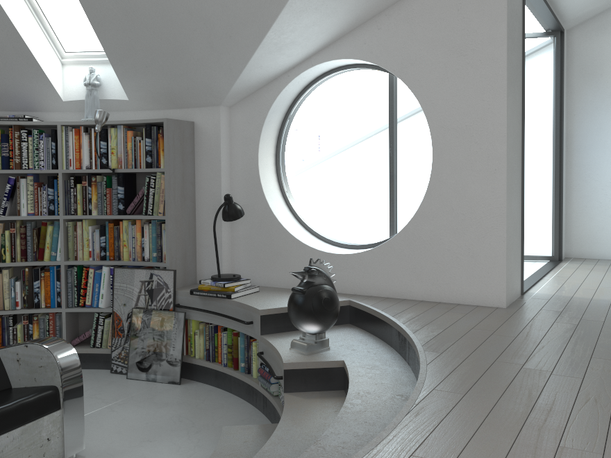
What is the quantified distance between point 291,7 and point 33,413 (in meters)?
2.76

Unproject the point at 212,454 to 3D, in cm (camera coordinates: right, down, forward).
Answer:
(-47, 114, 316)

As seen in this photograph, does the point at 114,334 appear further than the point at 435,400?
Yes

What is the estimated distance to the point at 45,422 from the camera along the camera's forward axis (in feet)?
10.9

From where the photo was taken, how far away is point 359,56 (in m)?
4.49

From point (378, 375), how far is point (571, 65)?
15.8 ft

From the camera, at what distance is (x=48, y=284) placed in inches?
203

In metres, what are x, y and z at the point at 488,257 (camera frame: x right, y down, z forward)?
(1.23, 0.19, 4.13)

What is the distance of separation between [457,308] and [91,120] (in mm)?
3253

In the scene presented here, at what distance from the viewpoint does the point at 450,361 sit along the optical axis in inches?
115

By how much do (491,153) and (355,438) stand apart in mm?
2318

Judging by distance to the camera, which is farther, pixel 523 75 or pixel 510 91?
pixel 523 75

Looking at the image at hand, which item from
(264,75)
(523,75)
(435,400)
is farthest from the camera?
(264,75)

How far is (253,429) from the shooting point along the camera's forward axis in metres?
3.47

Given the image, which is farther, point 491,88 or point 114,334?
point 114,334

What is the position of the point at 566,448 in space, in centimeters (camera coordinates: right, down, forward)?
(83, 70, 196)

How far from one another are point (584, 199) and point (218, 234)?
4.01 m

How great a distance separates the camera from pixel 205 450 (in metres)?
3.62

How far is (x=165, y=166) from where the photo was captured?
4.87 meters

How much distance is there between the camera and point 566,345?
315 centimetres

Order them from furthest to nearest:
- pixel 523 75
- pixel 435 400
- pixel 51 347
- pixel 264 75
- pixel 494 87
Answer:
1. pixel 264 75
2. pixel 523 75
3. pixel 494 87
4. pixel 51 347
5. pixel 435 400

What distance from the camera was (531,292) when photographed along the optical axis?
4.64 meters

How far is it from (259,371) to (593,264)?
384cm
